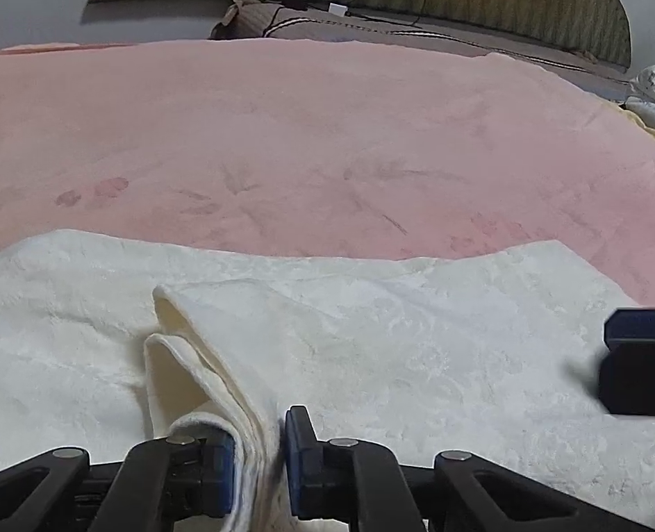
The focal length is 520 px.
Which of these is closer to the viewer: the spot at (540, 125) or the spot at (537, 345)? Tell me briefly. Closer: the spot at (537, 345)
Which of these is closer to the viewer: the spot at (270, 56) or the spot at (201, 26)? Tell me briefly. Closer: the spot at (270, 56)
Which of these is closer to the viewer: the spot at (525, 78) or the spot at (262, 451)? Tell me briefly. Closer: the spot at (262, 451)
What's the depth of the spot at (535, 149) in this frame? Tell me briefly. Close to 21.6 inches.
